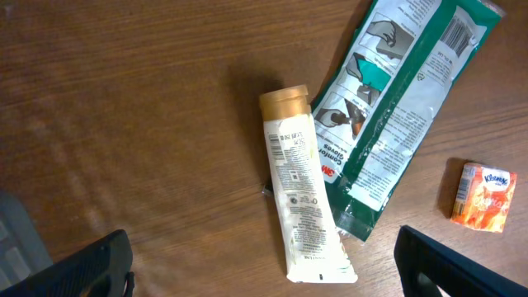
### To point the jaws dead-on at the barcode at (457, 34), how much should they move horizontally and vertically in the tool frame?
Right 21.4 centimetres / up 5.7 centimetres.

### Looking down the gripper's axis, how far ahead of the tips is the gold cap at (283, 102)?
16.4 centimetres.

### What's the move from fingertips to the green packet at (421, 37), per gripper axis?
Right 17.0 centimetres / up 5.4 centimetres / forward 24.2 centimetres.

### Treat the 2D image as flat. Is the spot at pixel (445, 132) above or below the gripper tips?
Above.

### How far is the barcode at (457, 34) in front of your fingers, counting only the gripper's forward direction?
25.1 centimetres.

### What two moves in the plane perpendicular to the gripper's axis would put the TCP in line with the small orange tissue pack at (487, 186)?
Right 26.1 centimetres / down 10.5 centimetres.

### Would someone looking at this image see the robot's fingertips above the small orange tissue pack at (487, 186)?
No.

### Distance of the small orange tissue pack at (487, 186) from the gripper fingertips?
33.9 centimetres.

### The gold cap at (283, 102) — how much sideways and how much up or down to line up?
Right 1.7 centimetres / up 0.4 centimetres.

